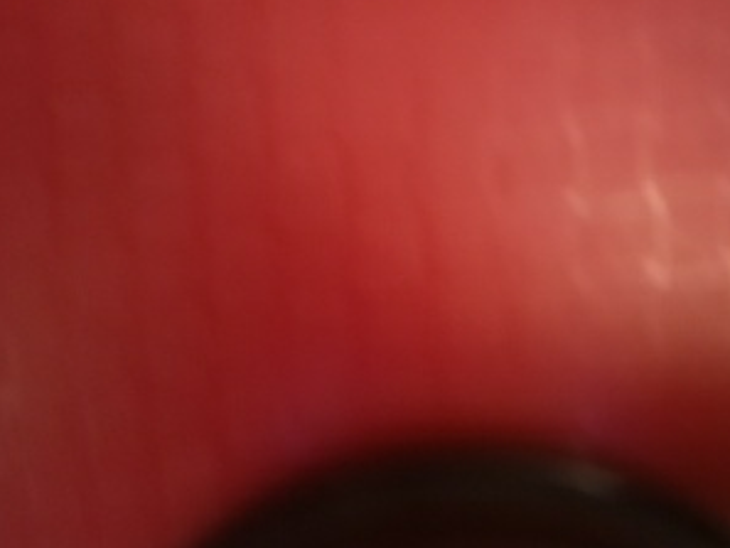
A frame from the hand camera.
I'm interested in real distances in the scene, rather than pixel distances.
The spot at (337, 458) and the spot at (303, 264) sit about 23 millimetres from each other.
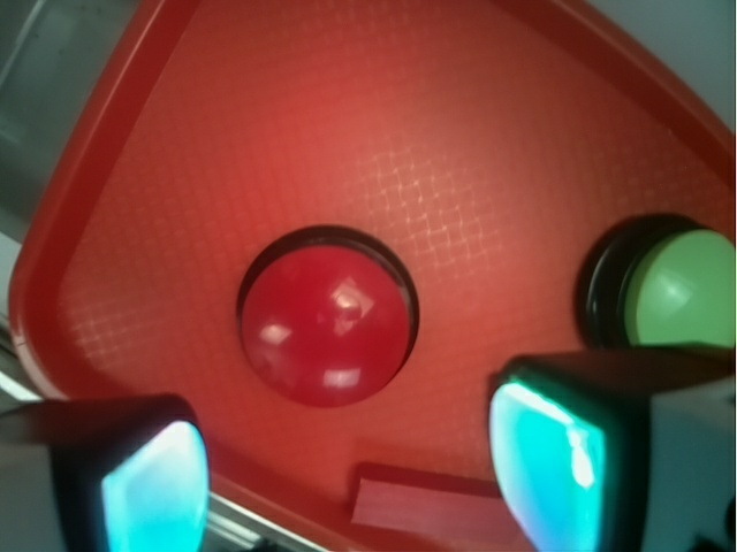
The spot at (172, 366) and the spot at (259, 458) sit about 68 millimetres from each other.
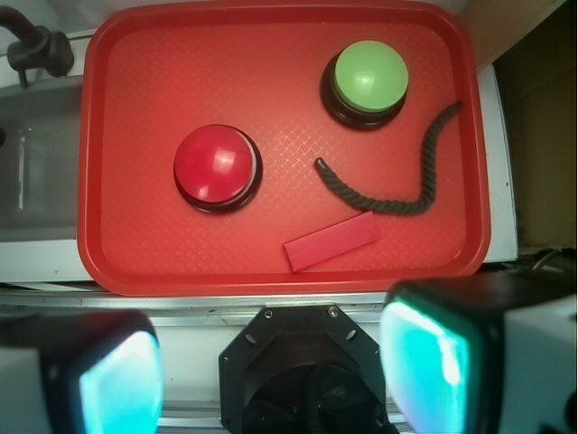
The spot at (405, 272) and the spot at (22, 108) sit about 452 millimetres from each other.
